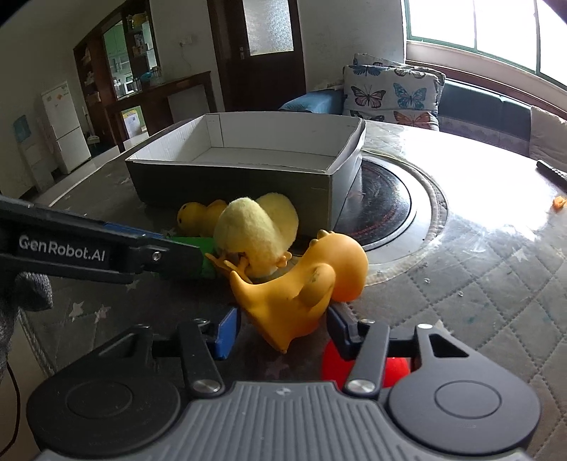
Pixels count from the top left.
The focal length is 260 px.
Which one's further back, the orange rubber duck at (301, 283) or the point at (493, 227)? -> the point at (493, 227)
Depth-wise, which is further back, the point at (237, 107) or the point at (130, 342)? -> the point at (237, 107)
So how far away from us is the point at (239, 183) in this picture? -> approximately 24.8cm
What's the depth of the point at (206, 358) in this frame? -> approximately 6.8cm
